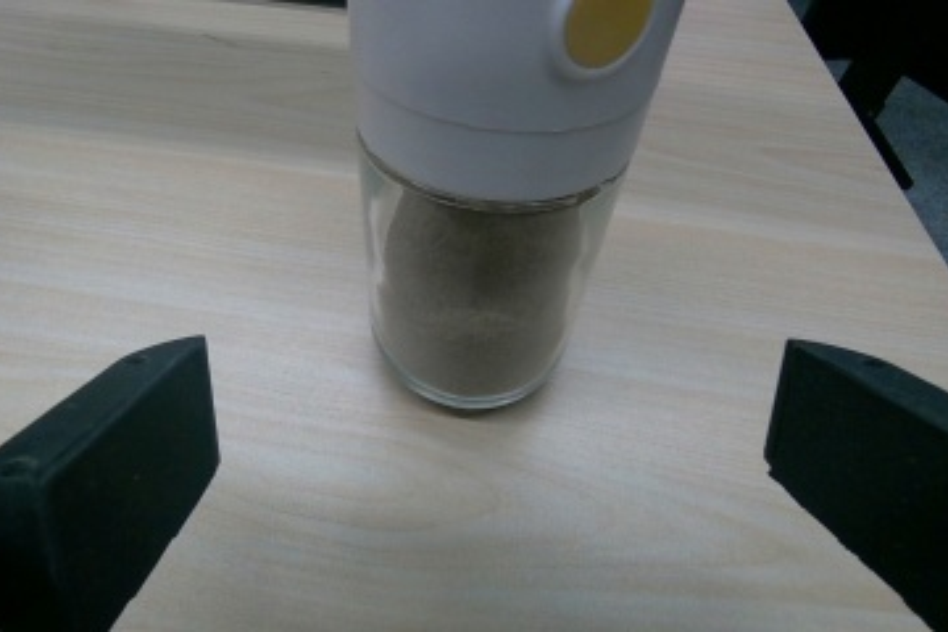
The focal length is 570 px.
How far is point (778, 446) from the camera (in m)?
0.093
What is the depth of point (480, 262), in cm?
11.8
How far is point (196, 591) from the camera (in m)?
0.132
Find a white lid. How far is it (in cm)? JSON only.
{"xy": [504, 88], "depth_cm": 8.7}
